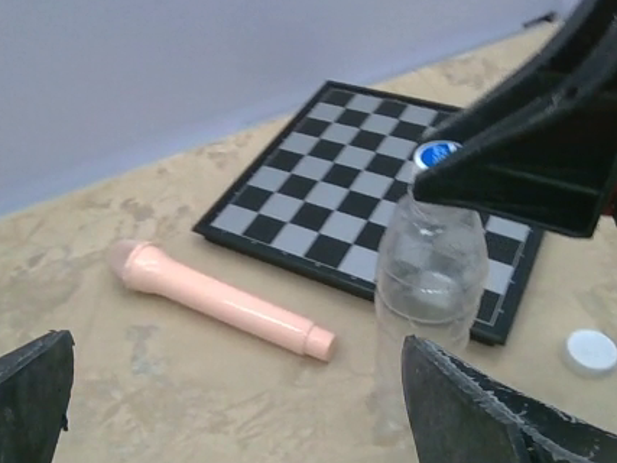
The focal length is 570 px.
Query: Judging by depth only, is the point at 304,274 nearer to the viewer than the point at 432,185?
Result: no
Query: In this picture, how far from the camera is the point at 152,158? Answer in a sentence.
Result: The distance from the camera to the point at 152,158 comes out to 70.0 centimetres.
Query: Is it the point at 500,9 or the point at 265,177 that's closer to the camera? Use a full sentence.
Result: Looking at the point at 500,9 and the point at 265,177, the camera sits closer to the point at 265,177.
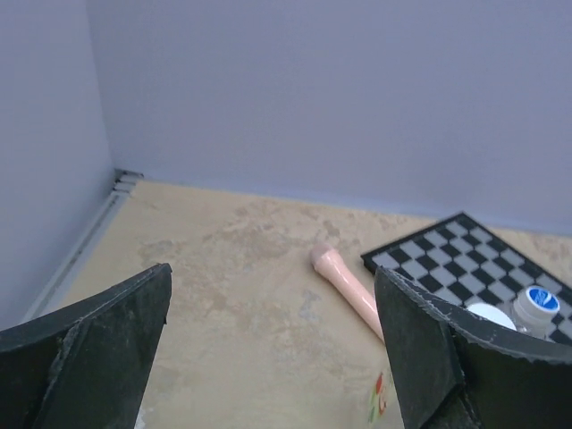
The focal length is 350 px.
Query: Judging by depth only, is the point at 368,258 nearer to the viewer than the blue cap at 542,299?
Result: no
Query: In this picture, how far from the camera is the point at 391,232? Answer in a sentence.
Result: The distance from the camera to the point at 391,232 comes out to 70.3 centimetres.
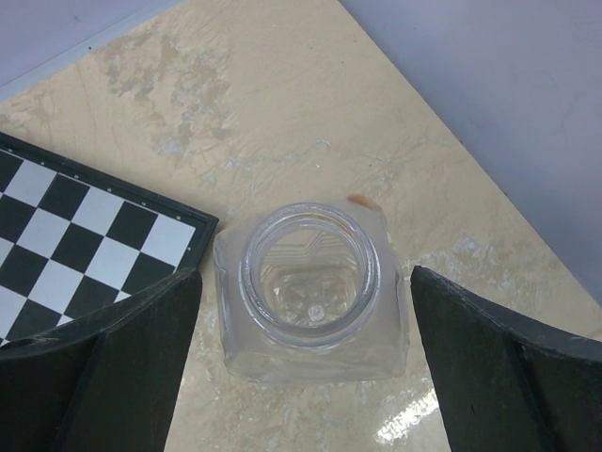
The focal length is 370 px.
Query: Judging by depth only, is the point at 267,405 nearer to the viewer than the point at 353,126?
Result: yes
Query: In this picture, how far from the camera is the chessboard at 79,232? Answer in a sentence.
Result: The distance from the camera to the chessboard at 79,232 comes out to 31.7 centimetres.
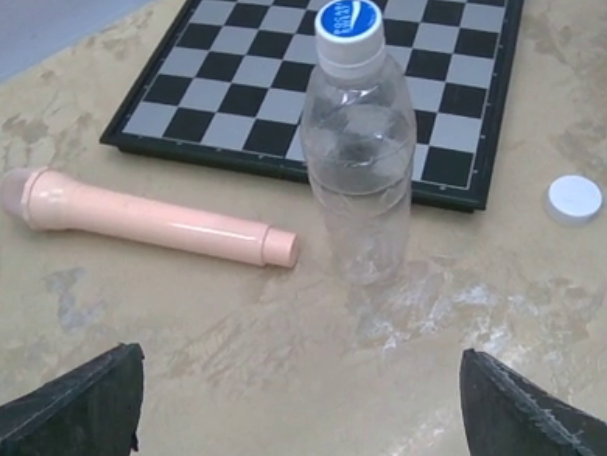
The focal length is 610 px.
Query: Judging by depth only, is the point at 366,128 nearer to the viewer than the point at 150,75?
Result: yes
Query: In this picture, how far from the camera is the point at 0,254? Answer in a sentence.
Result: The distance from the camera to the point at 0,254 comes out to 48.3 centimetres.
